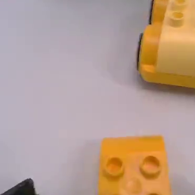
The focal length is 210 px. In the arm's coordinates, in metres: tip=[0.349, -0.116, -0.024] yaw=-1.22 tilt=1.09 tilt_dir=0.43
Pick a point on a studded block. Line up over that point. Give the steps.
Studded block: at (133, 186)
Going straight down, the gripper lands at: (123, 189)
Offset right in the image ≈ 0.005 m
Offset up in the image ≈ -0.001 m
Image right, in the arm's axes = (cos(yaw), sin(yaw)) = (cos(-1.22), sin(-1.22)) = (0.344, -0.939)
Image up, in the arm's axes = (-sin(yaw), cos(yaw)) = (0.939, 0.344)
Move = offset right × image right + offset up × image up = 0.005 × (0.344, -0.939) + (-0.001) × (0.939, 0.344) = (0.001, -0.005) m
Goal = tip + move = (0.349, -0.116) + (0.001, -0.005) = (0.350, -0.121) m
Distance to move = √(0.001² + (-0.005)²) = 0.005 m
Lined up to begin with (within 0.02 m)? 0.005 < 0.02, so yes
